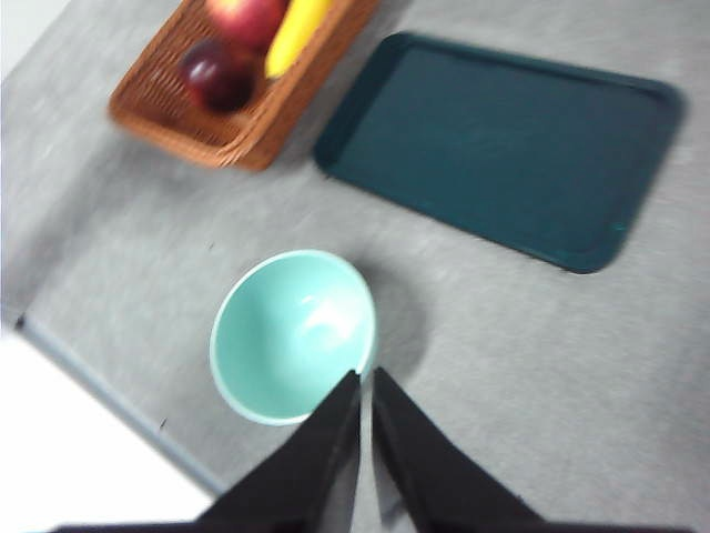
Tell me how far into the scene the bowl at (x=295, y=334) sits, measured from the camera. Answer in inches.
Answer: The bowl at (x=295, y=334) sits about 15.5 in away.
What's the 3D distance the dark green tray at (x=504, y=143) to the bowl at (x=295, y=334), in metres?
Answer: It comes to 0.224 m.
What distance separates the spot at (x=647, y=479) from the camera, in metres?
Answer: 0.287 m from the camera.
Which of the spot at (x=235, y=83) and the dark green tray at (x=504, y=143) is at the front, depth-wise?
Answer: The dark green tray at (x=504, y=143) is closer to the camera.
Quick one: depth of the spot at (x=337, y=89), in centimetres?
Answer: Close to 48.6 cm.
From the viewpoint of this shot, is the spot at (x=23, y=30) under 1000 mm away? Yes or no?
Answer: Yes.
